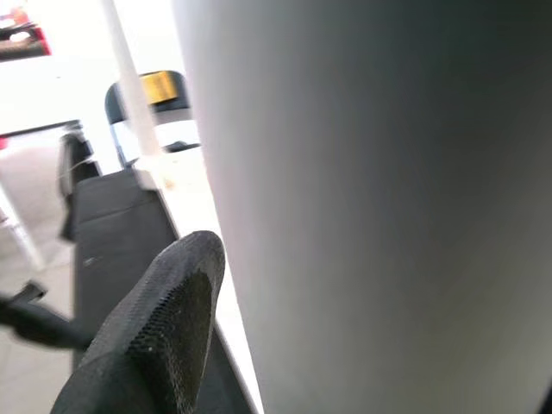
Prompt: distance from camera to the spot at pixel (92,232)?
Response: 16.2 in

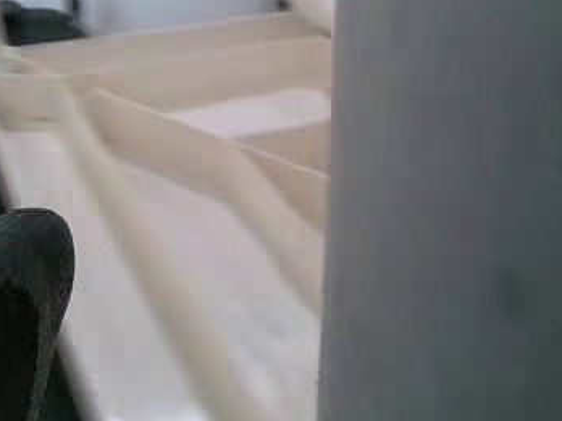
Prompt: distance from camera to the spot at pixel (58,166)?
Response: 15.0 in

